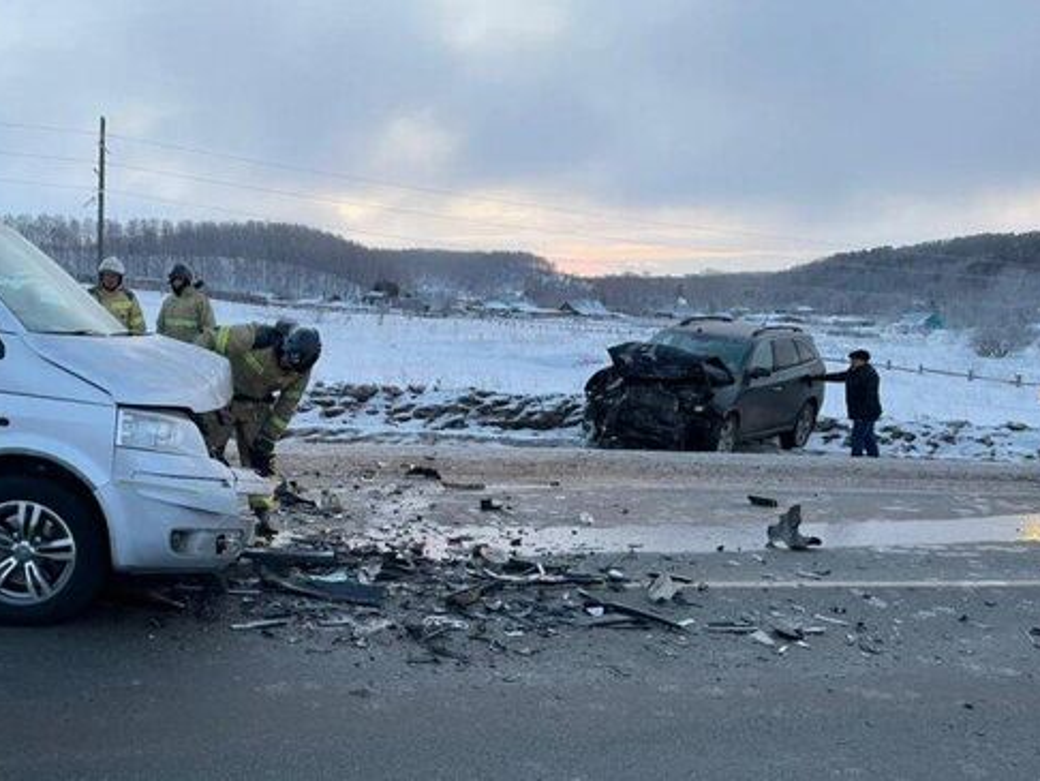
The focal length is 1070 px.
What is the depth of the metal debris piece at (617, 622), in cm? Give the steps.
Endpoints: (580, 625), (653, 625)
Actual size ≈ 37.0 cm
Size in pixels = 653 - 580 = 73 px
Distance from the camera = focal length · actual size / size in pixels = 1070 · 37.0 / 73 = 542.3 cm
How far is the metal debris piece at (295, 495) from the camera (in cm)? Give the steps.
Endpoints: (273, 494), (317, 502)
Actual size ≈ 32.2 cm
Size in pixels = √((317 - 273)² + (502 - 494)²) = 45 px
Distance from the camera = focal length · actual size / size in pixels = 1070 · 32.2 / 45 = 765.6 cm
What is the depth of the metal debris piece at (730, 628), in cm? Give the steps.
Endpoints: (704, 626), (757, 629)
Actual size ≈ 27.3 cm
Size in pixels = √((757 - 704)² + (629 - 626)²) = 53 px
Distance from the camera = focal length · actual size / size in pixels = 1070 · 27.3 / 53 = 551.2 cm
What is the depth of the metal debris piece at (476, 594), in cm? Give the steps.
Endpoints: (446, 605), (500, 584)
Actual size ≈ 30.1 cm
Size in pixels = √((500 - 446)² + (605 - 584)²) = 58 px
Distance from the camera = focal length · actual size / size in pixels = 1070 · 30.1 / 58 = 555.3 cm
